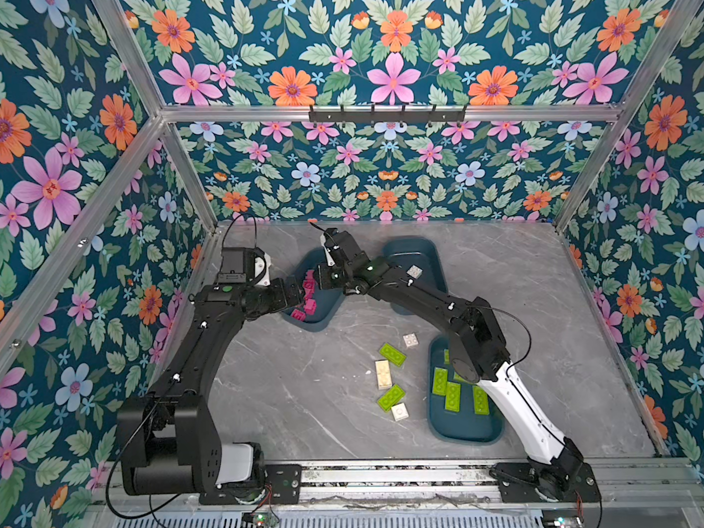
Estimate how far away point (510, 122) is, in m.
0.986
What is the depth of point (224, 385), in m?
0.885
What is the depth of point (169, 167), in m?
1.033
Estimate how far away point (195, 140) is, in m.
1.019
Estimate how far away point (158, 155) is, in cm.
97.4
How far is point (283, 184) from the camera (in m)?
1.141
